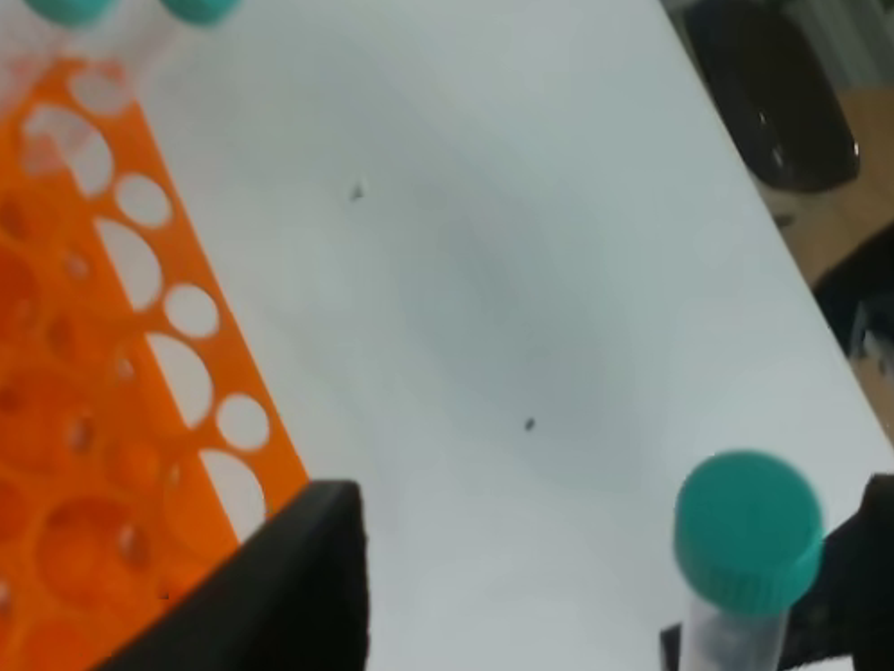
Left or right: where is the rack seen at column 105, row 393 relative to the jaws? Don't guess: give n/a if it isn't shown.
Left!

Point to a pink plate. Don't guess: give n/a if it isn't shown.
n/a

